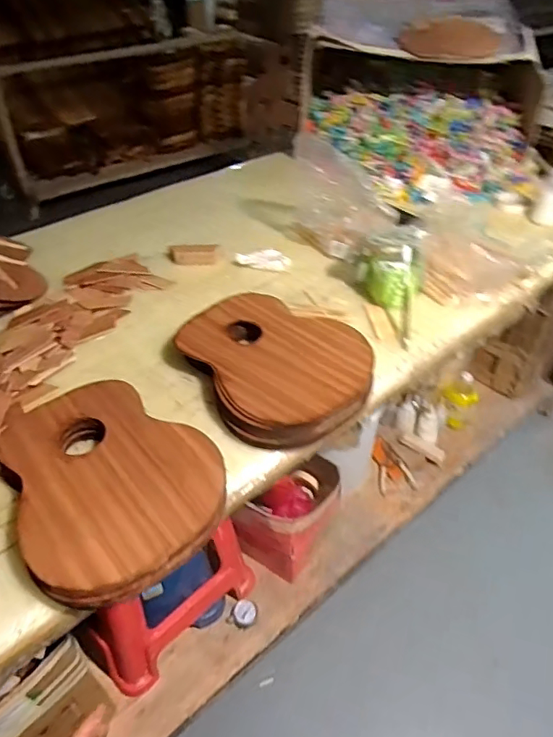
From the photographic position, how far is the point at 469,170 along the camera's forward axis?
1.328 m

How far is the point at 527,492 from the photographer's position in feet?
5.178

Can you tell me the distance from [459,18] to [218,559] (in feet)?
4.940

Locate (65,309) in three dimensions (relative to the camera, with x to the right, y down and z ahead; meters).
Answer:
(-0.379, -0.106, 0.933)

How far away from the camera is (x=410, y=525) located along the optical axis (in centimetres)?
142.9

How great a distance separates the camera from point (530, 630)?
1.271 m

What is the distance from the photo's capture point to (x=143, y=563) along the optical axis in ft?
1.880

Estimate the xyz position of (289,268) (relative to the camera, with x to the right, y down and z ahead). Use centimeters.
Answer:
(2.8, -20.5, 107.1)

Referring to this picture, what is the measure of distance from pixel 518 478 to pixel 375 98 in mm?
1200

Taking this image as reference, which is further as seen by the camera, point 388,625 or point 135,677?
point 388,625

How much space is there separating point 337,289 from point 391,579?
2.658ft

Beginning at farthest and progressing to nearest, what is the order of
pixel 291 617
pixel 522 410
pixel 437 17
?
1. pixel 522 410
2. pixel 437 17
3. pixel 291 617

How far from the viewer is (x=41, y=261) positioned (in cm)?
120.9

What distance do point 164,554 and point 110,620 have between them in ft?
1.775

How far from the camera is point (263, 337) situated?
84.3 centimetres

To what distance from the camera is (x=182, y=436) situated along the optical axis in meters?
0.697

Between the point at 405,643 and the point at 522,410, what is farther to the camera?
the point at 522,410

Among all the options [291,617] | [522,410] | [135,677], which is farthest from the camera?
[522,410]

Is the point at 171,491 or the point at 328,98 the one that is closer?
the point at 171,491

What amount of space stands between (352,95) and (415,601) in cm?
138.9

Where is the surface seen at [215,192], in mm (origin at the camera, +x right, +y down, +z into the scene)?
(-154, -443, 1311)

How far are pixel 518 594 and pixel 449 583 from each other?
0.549 ft

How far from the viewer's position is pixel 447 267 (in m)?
1.041
